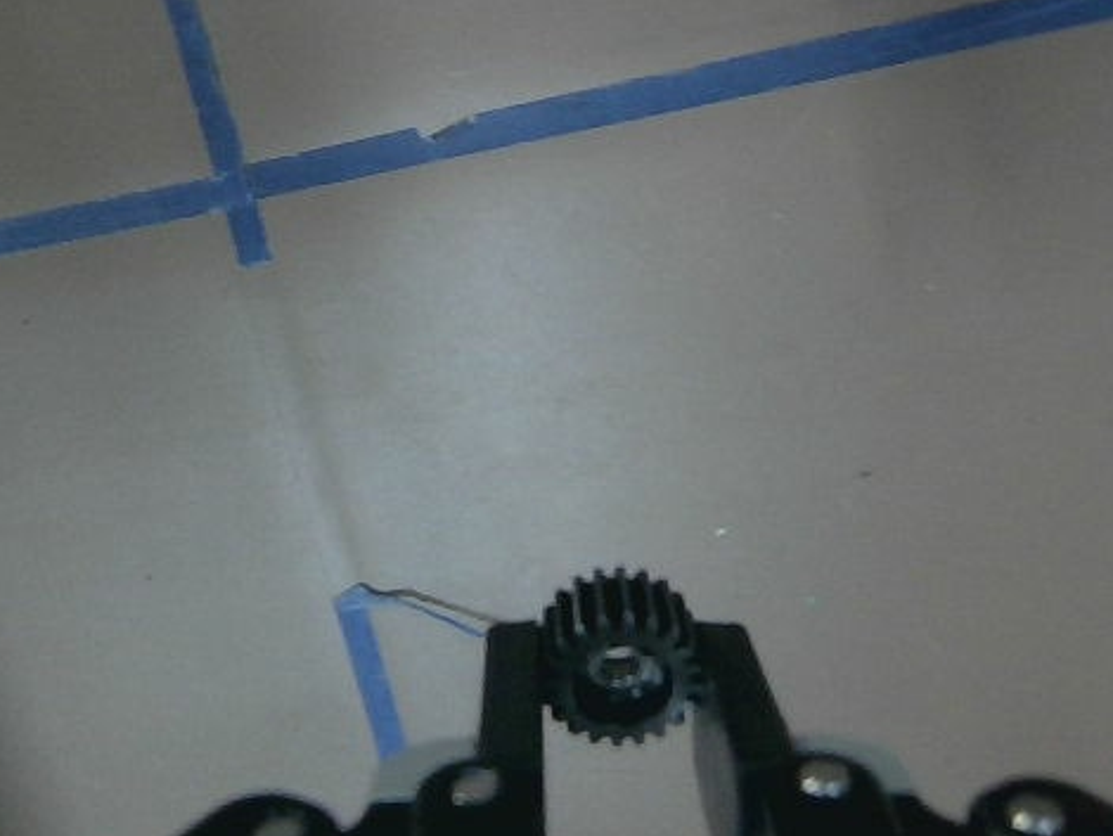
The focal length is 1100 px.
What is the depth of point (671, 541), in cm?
30.9
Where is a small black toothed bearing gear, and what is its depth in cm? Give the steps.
Location: (616, 633)
Edge pixels: (612, 577), (628, 737)
Span in the image = √((628 - 612)² + (737 - 577)²) = 161 px
Physical span ≈ 2.0 cm
Depth = focal length · physical span / span in the image = 1100 · 2.0 / 161 = 13.7 cm
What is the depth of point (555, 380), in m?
0.303
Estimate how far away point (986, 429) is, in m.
0.287
